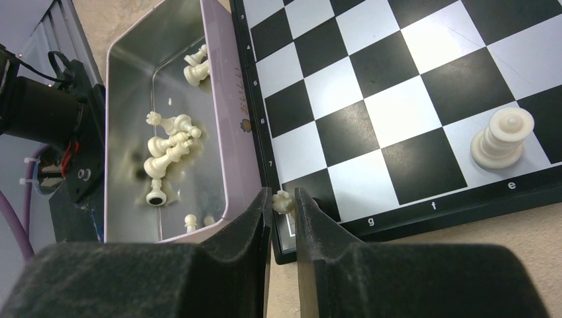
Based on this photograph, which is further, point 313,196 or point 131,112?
point 131,112

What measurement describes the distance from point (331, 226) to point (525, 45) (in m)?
0.13

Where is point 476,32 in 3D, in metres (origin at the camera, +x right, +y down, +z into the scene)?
(0.096, -0.066, 0.143)

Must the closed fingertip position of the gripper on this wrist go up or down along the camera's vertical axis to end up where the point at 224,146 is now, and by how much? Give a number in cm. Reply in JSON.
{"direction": "up", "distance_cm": 2.5}

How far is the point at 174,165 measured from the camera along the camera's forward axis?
9.97 inches

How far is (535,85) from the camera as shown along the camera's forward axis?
12.7 cm

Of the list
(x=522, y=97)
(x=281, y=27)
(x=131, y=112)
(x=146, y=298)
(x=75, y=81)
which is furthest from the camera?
(x=75, y=81)

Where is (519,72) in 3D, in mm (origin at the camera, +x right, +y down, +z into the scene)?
(108, -42, 131)

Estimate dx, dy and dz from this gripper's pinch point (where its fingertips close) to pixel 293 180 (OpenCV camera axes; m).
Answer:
(0.006, -0.005, 0.027)

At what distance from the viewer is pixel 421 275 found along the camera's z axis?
1.24 inches

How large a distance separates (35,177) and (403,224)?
0.44 metres

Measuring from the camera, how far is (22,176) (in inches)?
15.22

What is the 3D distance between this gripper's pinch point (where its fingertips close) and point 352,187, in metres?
0.04

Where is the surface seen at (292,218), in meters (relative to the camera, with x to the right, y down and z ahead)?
(0.004, 0.032, 0.171)

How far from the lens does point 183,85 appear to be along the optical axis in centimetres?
27.1

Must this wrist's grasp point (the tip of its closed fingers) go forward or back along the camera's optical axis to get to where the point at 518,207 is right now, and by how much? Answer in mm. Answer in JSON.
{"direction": "back", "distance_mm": 27}

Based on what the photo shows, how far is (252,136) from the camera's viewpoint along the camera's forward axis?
202 mm

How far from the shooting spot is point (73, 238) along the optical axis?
29.6 cm

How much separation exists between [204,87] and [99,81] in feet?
0.65

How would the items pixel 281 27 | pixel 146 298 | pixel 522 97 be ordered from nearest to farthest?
1. pixel 146 298
2. pixel 522 97
3. pixel 281 27

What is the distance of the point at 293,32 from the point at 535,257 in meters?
0.19

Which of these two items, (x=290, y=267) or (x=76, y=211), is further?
(x=76, y=211)

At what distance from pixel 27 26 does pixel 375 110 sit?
2.047 feet

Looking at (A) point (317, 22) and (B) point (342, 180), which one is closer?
(B) point (342, 180)

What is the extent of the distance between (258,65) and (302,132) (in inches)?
2.66

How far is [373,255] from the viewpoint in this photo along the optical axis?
0.03m

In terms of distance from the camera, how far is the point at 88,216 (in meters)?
0.29
